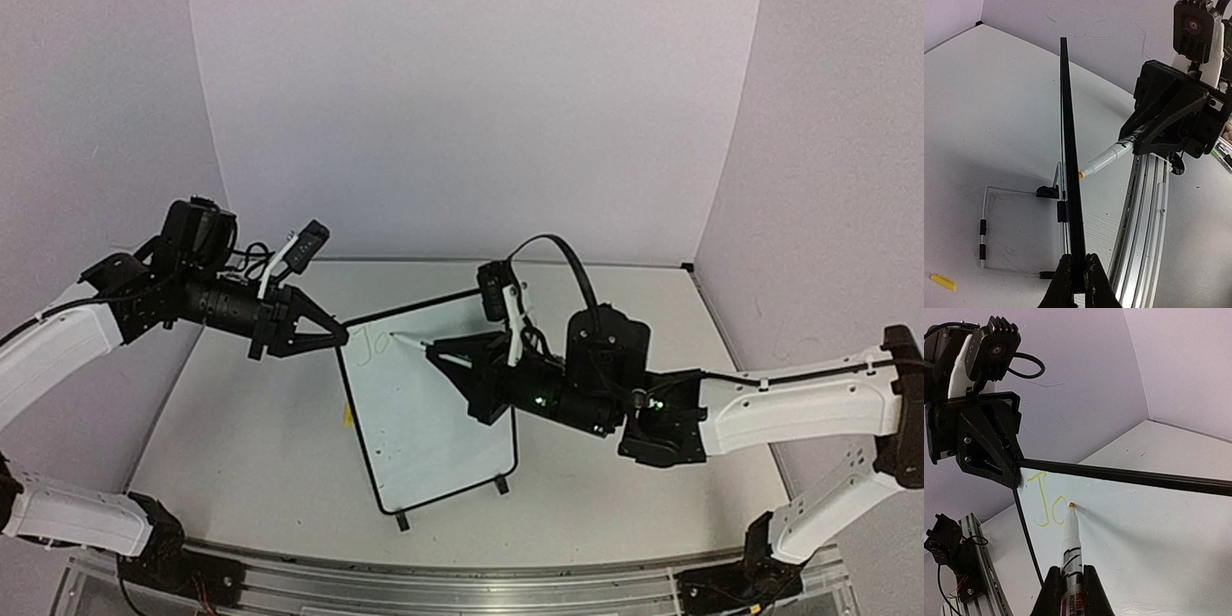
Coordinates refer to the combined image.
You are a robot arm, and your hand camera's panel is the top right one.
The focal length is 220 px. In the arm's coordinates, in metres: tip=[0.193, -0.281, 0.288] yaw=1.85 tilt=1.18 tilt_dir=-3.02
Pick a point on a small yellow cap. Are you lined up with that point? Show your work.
Small yellow cap: at (942, 281)
Going straight down, the gripper lands at: (1020, 288)
Offset right in the picture ~ -0.127 m
Offset up in the picture ~ -0.017 m, after correcting for the viewing angle (in raw pixels, the point is above the landing spot)
Picture right, in the arm's axes = (cos(yaw), sin(yaw)) = (cos(1.85), sin(1.85)) = (-0.276, 0.961)
Picture up, in the arm's axes = (-sin(yaw), cos(yaw)) = (-0.961, -0.276)
Move = offset right * picture right + offset up * picture up = -0.127 * (-0.276, 0.961) + (-0.017) * (-0.961, -0.276) = (0.051, -0.117) m
Target = tip + move = (0.193, -0.281) + (0.051, -0.117) = (0.244, -0.398) m
Length of the move = sqrt(0.051**2 + (-0.117)**2) = 0.128 m
Lined up (within 0.02 m)? 0.128 >= 0.02, so no
